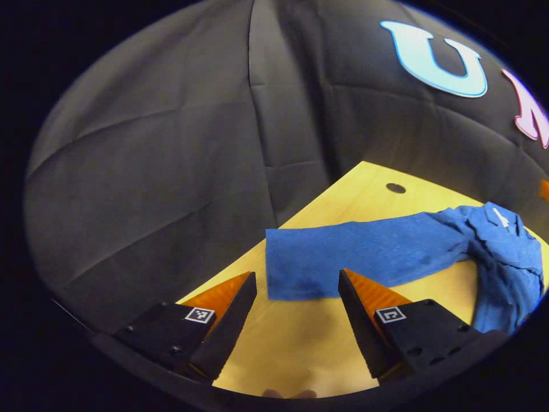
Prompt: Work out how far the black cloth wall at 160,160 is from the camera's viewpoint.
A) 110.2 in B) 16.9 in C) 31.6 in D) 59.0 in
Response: B)

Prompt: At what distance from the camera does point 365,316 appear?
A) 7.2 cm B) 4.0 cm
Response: A)

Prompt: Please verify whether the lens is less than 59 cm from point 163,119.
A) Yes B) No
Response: A)

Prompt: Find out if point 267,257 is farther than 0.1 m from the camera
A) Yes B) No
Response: A)

